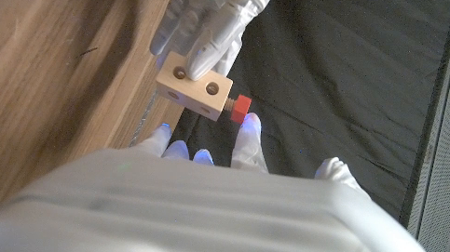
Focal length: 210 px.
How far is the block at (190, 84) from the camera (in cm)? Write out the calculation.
Actual size ≈ 6.0 cm
Edge pixels: (160, 70), (225, 102)
Apparent size = √((225 − 160)² + (102 − 70)²) = 72 px
Distance = focal length × actual size ÷ apparent size = 210 × 6.0 ÷ 72 = 17.5 cm
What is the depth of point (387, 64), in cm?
74.8
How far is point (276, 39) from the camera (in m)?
0.72
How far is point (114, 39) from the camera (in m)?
0.23
